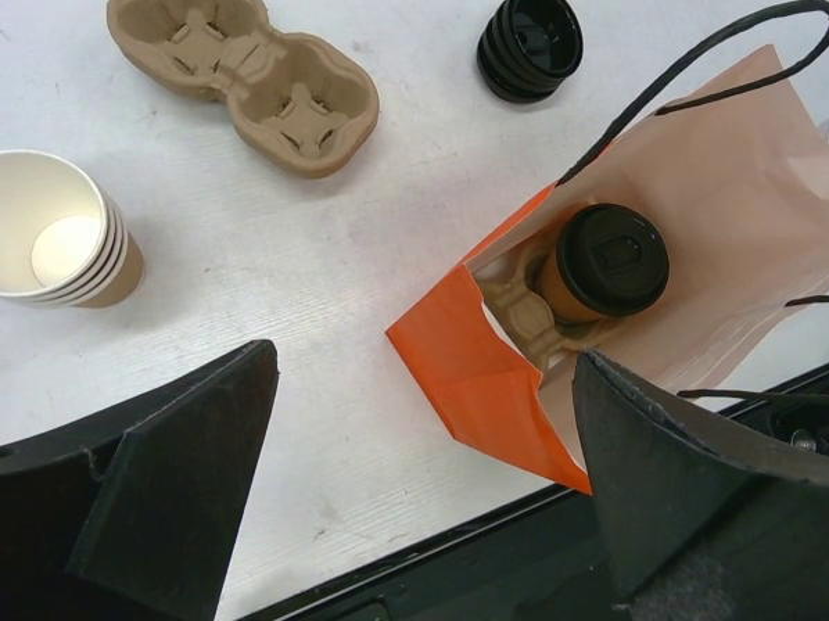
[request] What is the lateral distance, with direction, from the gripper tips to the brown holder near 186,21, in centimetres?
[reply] 21.7 cm left
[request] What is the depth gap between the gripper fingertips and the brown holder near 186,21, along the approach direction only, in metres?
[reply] 0.385 m
